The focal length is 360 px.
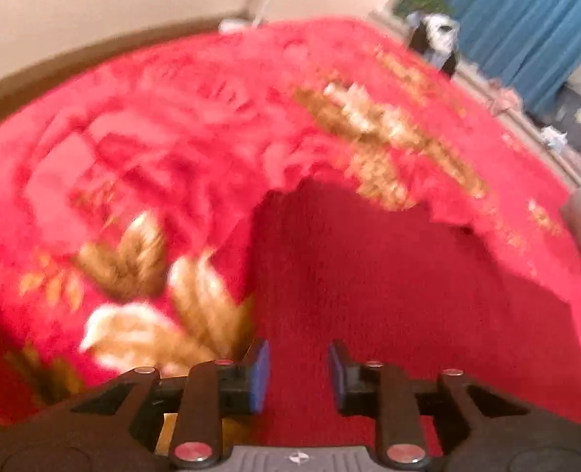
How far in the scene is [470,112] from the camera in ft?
3.995

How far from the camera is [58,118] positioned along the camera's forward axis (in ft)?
1.053

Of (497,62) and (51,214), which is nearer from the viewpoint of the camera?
(51,214)

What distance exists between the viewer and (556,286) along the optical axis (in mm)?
638

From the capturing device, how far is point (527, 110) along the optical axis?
80.46 inches

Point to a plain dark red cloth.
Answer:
[384, 275]

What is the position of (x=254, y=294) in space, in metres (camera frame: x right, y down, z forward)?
(-0.030, 0.047, 0.295)

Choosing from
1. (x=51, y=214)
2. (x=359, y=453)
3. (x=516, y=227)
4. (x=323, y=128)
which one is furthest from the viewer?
(x=516, y=227)

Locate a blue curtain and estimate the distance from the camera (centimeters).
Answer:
(554, 8), 172.3 centimeters

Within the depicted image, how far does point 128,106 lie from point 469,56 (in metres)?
2.721

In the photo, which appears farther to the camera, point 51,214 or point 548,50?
point 548,50

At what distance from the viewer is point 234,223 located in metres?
0.331

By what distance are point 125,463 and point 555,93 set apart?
10.213 ft

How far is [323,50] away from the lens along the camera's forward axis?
0.835m

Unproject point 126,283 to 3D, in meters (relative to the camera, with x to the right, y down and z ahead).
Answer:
(-0.123, 0.034, 0.252)

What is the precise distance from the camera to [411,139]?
69.3cm

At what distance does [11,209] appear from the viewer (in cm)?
23.5

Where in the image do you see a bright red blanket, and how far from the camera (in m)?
[141, 154], 0.333 m

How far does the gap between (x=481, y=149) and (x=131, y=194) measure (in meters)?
0.977

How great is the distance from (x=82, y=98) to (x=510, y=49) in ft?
9.302
